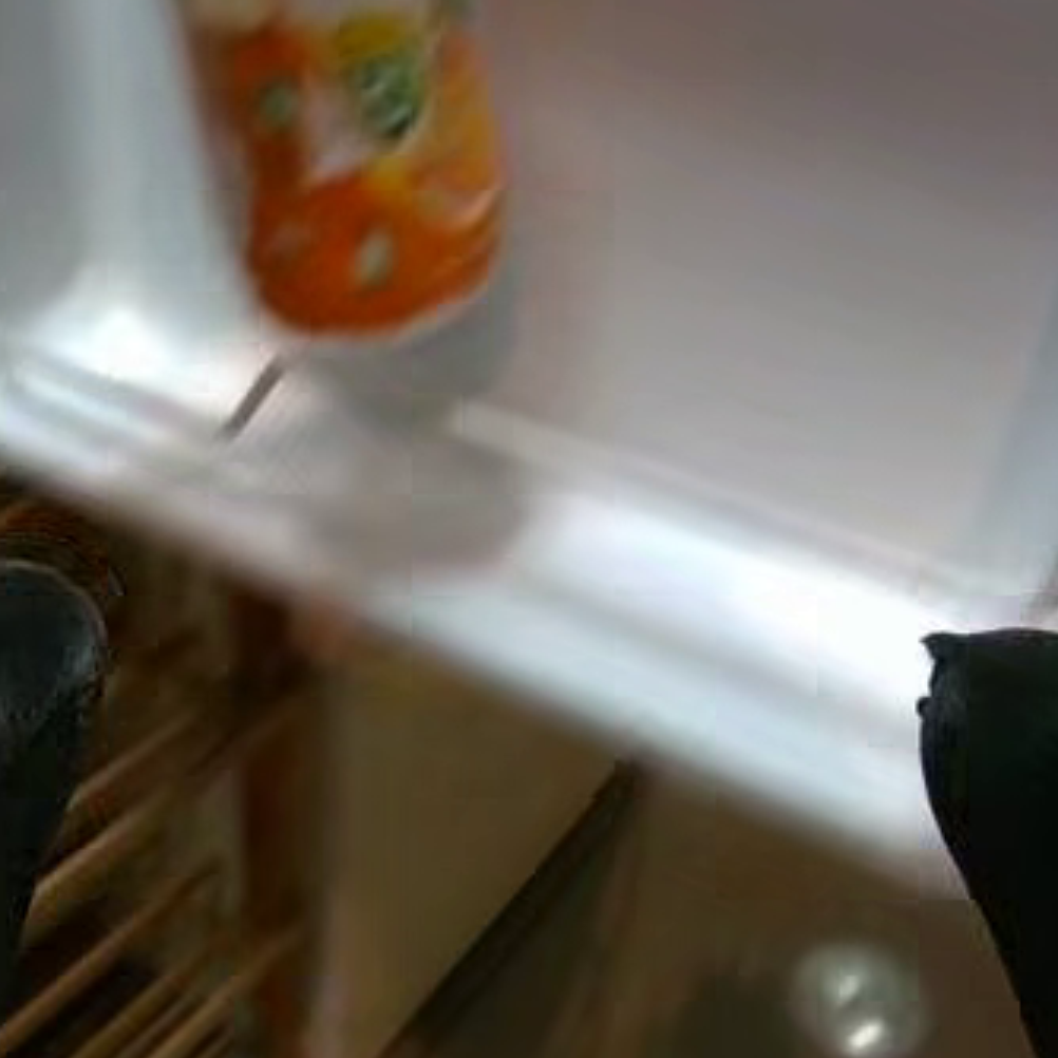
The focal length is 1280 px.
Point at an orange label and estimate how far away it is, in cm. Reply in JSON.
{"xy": [334, 74], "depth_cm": 21.8}
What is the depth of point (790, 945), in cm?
95.0
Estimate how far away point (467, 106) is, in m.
0.24
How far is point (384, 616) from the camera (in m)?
0.29
